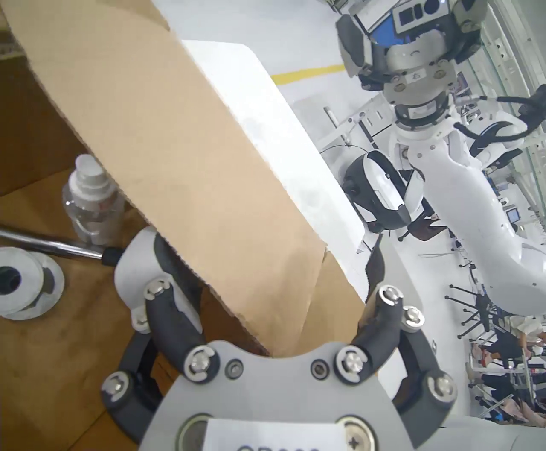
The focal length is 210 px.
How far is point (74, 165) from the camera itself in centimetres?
21.3

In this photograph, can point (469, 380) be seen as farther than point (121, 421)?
Yes

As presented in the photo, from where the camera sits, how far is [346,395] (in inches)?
2.03

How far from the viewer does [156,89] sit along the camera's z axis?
0.132 meters

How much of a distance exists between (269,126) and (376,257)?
17.27 inches

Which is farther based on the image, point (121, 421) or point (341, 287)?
point (341, 287)

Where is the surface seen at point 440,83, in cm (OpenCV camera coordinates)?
(17.6, -15.4, 20.5)

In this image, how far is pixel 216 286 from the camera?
11.7 cm

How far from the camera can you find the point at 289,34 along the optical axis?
6.783 feet

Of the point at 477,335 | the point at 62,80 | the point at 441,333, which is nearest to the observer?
the point at 62,80

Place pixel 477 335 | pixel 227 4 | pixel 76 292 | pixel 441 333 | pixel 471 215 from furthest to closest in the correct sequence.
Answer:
pixel 477 335 → pixel 441 333 → pixel 227 4 → pixel 471 215 → pixel 76 292

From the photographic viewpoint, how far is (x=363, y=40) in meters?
0.200

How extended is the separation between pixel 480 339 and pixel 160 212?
15.192 feet

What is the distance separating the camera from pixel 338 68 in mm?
2641

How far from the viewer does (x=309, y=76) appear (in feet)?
6.759

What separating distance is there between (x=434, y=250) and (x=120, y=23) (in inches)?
144.85

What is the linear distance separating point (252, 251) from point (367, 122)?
2.785 m

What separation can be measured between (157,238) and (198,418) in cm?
7.6

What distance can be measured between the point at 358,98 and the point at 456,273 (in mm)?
3161

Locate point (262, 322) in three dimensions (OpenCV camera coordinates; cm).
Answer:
(-0.9, 6.3, 13.2)

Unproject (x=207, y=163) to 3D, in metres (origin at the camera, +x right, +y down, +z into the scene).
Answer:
(-0.049, -0.044, 0.141)

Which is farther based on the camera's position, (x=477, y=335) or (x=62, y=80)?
(x=477, y=335)

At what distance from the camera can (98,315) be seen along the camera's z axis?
19.4 centimetres
